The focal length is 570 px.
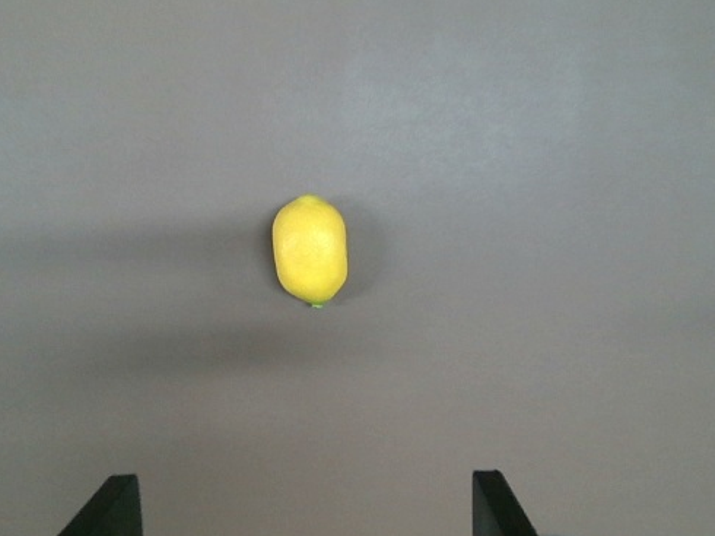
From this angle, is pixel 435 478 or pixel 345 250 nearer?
pixel 345 250

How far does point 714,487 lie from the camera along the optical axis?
1.732 ft

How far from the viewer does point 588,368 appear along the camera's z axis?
0.506 metres

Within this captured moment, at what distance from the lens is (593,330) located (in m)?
0.500

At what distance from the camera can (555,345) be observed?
50.1 centimetres

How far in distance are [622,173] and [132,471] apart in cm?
50.8

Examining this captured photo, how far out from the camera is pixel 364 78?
1.509 ft

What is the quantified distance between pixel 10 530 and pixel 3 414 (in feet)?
0.389

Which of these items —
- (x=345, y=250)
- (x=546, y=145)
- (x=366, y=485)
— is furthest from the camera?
(x=366, y=485)

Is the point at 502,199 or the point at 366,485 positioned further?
the point at 366,485

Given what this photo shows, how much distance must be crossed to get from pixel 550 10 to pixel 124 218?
0.389m

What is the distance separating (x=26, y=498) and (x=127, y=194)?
0.304 m

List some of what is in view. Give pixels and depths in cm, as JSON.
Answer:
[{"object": "yellow lemon", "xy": [311, 250], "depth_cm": 43.0}]

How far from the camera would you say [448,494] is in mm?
523

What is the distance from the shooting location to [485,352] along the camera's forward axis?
501mm

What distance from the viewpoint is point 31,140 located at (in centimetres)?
46.2

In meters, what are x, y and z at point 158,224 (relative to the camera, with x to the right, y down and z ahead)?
(-0.169, -0.037, 0.476)

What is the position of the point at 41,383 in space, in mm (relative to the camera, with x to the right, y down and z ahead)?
(-284, 104, 497)
